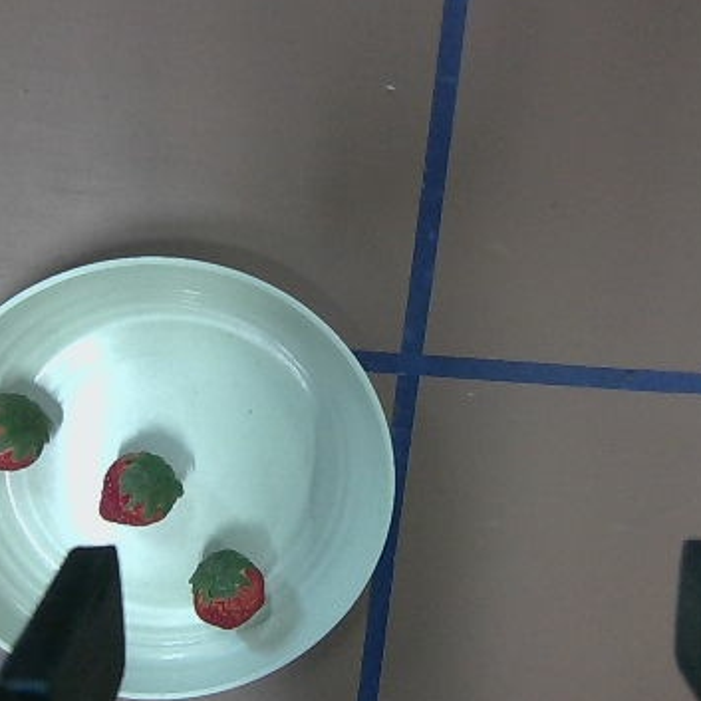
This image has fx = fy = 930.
Operator: is the strawberry located at [225, 580] less than 7 cm across
Reply YES or NO.
Robot: YES
Operator: Which way does the plate located at [189, 362] have to go in the picture to reach the strawberry located at [225, 580]? Up or down?
Robot: Down
